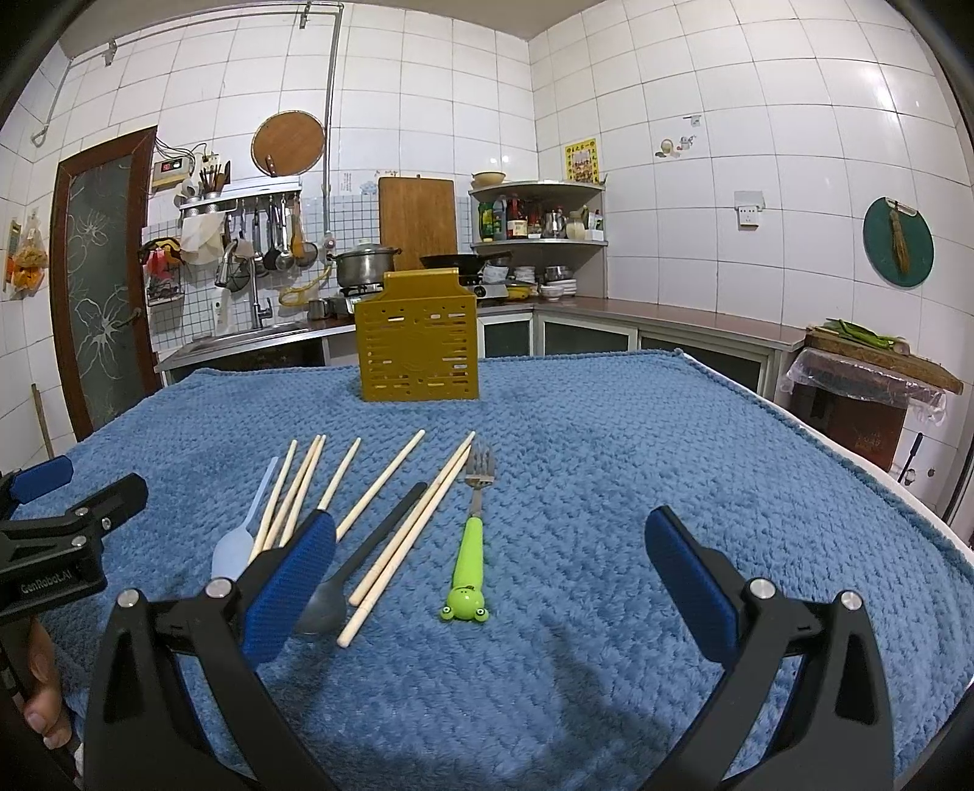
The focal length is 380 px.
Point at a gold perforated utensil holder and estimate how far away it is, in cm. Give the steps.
Location: (417, 338)
Edges: (356, 337), (476, 333)
Size in the image = sqrt((476 - 356)**2 + (337 - 333)**2) = 120 px
Physical size ~ 15.0 cm
Distance = focal length * physical size / size in the image = 380 * 15.0 / 120 = 47.5 cm
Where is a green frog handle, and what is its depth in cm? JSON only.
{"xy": [470, 560], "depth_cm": 19.4}
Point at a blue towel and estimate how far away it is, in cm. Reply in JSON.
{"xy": [609, 457], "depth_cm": 31.7}
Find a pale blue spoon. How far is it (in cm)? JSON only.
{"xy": [235, 551], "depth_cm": 18.5}
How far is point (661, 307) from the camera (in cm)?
151.4
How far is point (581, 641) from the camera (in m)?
0.147
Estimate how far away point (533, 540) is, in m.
0.222
